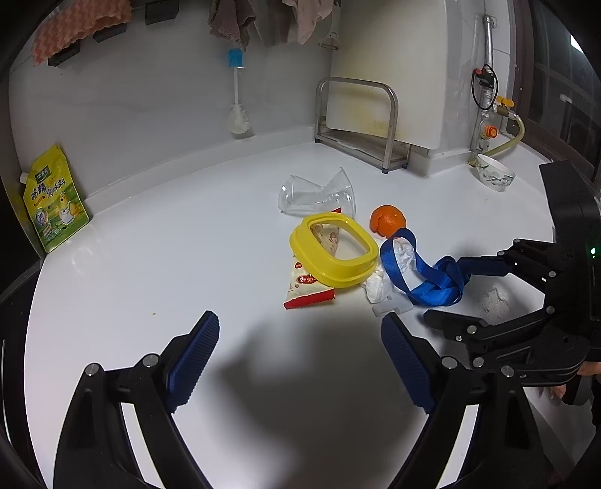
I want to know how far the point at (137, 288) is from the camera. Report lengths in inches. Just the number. 7.8
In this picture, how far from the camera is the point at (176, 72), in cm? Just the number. 26.7
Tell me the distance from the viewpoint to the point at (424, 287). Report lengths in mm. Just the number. 190
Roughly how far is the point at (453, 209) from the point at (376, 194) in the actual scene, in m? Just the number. 0.139
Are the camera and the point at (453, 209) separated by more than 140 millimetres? yes
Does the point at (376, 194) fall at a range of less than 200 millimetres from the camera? no
